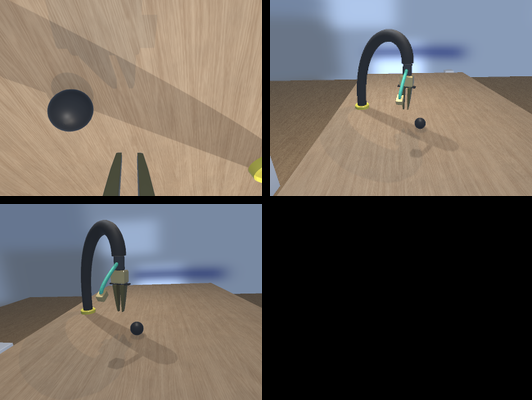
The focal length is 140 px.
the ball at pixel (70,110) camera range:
16.0 centimeters
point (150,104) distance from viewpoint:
22.1 centimeters
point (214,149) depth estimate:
28.5 centimeters
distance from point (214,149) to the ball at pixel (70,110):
28.8 centimeters
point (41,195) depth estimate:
35.9 centimeters
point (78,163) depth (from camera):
29.5 centimeters
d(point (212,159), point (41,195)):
43.1 centimeters
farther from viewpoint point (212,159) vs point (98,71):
point (212,159)
